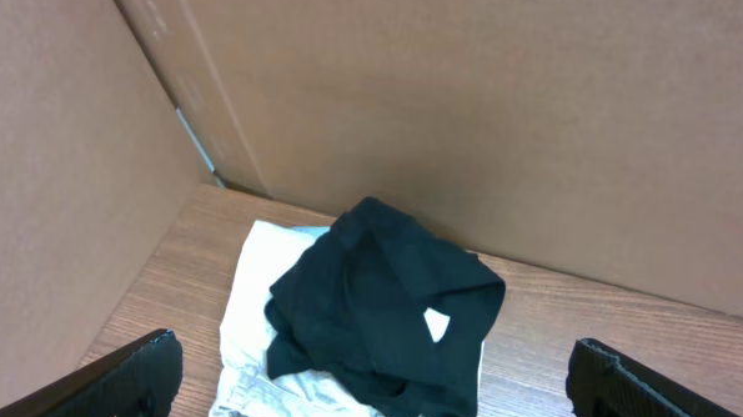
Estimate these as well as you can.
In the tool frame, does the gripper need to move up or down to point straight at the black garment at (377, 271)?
down
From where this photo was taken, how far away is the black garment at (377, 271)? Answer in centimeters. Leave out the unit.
39.1
